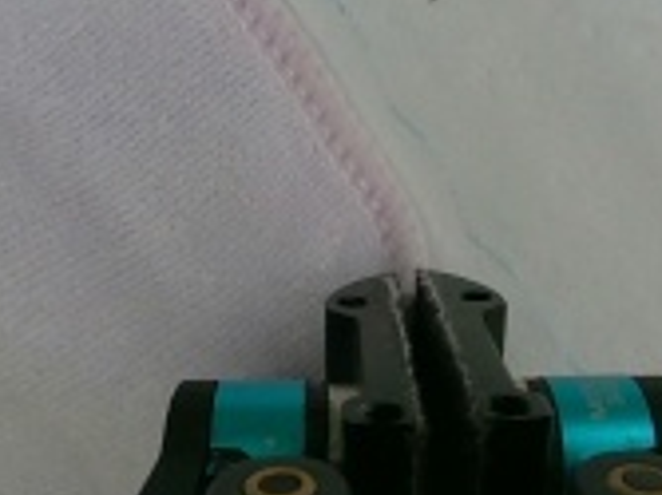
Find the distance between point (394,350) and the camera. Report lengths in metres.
Looks like 0.083 metres.
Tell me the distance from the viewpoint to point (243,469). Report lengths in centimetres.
That's 7.2 centimetres.
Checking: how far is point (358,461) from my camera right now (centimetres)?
Depth: 7.5 centimetres.
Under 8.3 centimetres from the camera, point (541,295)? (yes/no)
No
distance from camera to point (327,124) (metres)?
Its depth is about 0.113 metres.
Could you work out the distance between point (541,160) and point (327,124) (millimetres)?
That's roughly 28 millimetres.
